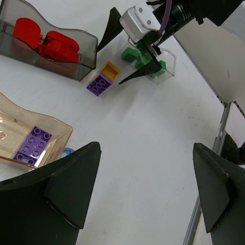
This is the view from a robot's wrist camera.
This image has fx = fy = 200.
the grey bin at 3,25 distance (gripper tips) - 34 cm.
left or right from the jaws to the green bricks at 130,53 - Left.
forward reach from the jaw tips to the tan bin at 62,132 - 12 cm.
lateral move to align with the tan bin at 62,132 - Left 15 cm.
